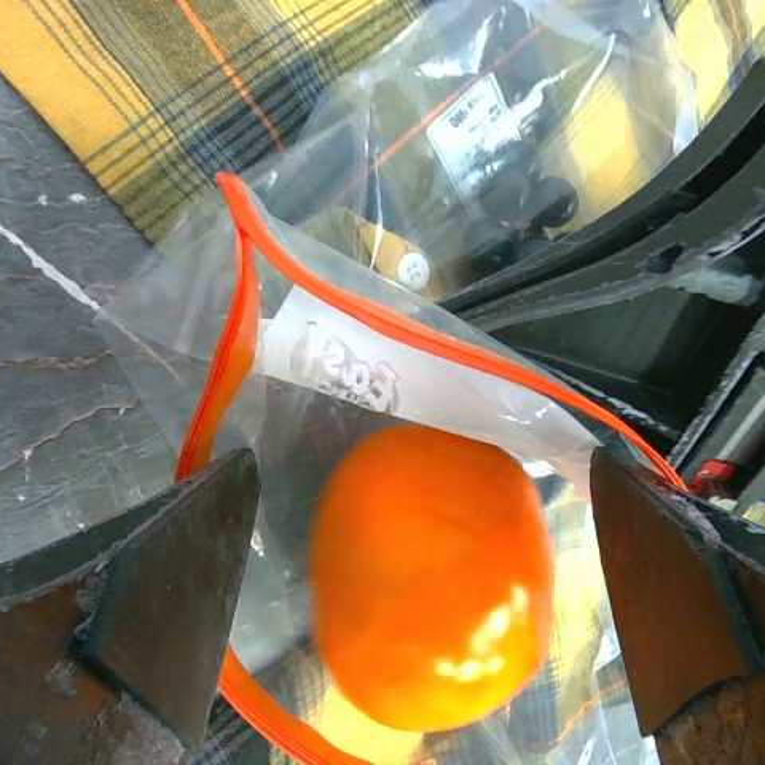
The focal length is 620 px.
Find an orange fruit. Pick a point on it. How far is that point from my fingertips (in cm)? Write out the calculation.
Where the fingertips would meet: at (420, 461), depth ≈ 14.9 cm
Orange fruit: at (429, 564), depth ≈ 15.1 cm
Ahead = object depth - fingertip depth = 15.1 - 14.9 = 0.2 cm
Right of the fingertips ≈ 0.2 cm
Down from the fingertips ≈ 2.5 cm
Distance = √(ahead² + right² + down²) = √(0.2² + 0.2² + 2.5²) = 2.5 cm
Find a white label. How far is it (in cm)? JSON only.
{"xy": [478, 123], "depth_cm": 23.0}
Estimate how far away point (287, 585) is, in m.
0.191
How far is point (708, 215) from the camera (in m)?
0.131
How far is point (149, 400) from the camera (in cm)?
15.8
